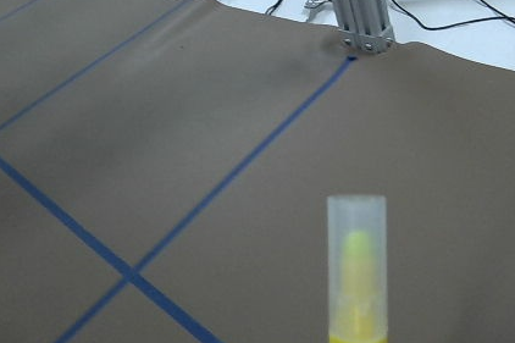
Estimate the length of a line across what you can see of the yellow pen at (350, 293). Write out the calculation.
Physical span: about 1.7 cm
Opposite edges: (329, 294), (385, 293)
Apparent span = sqrt((385 - 329)^2 + (294 - 293)^2) = 56 px
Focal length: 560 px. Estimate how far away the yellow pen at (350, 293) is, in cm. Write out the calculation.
Depth = focal length * physical span / apparent span = 560 * 1.7 / 56 = 17.0 cm
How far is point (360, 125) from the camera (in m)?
0.65
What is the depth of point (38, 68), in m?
1.00
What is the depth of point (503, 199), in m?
0.50
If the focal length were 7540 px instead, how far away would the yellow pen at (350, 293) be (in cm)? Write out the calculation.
Depth = focal length * physical span / apparent span = 7540 * 1.7 / 56 = 228.9 cm
